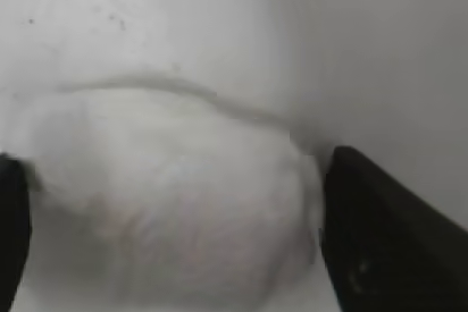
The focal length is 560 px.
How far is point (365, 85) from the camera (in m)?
0.109
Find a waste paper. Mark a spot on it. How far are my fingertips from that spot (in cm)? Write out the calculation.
Where the fingertips would meet: at (177, 197), depth ≈ 12.1 cm
Waste paper: at (175, 196), depth ≈ 11.1 cm
Ahead = object depth - fingertip depth = 11.1 - 12.1 = -1.0 cm
Right of the fingertips ≈ 0.0 cm
Down from the fingertips ≈ -0.2 cm
Distance = √(ahead² + right² + down²) = √((-1.0)² + 0.0² + (-0.2)²) = 1.0 cm
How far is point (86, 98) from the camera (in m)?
0.110
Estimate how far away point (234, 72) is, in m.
0.109
